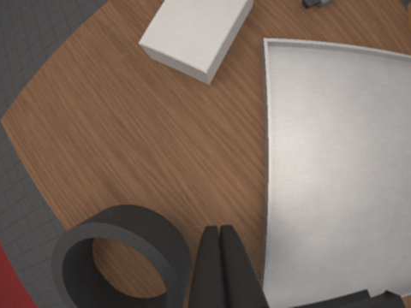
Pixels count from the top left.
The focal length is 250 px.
Compared with the box near [195, 34], is the tray near [365, 171] farther from the camera?
Answer: yes
How far does point [131, 232] lie from the point of view of this shot in inches? Tell me briefly.
Answer: Its depth is about 5.3 inches.
I want to know how far point [275, 155] is from the camera. (Unit: inches) Tell me briefly.
Answer: That's 6.8 inches.
I'd like the distance from the camera to point [103, 92]. (Unit: inches) Tell me briefly.
Answer: The camera is 7.2 inches from point [103, 92].
Determine the distance from point [275, 155] to the box near [195, 34]. (Unit: inches) Tell me briefly.
Answer: approx 3.8 inches
the depth at point [348, 19] in inches? Tell me briefly.
Answer: It's roughly 6.5 inches from the lens.
Estimate how far from the lens point [197, 6] is. (Unit: inches) Tell me briefly.
Answer: I'd say 5.6 inches.
Check: point [151, 127] nearer than 3 inches to camera?
Answer: no
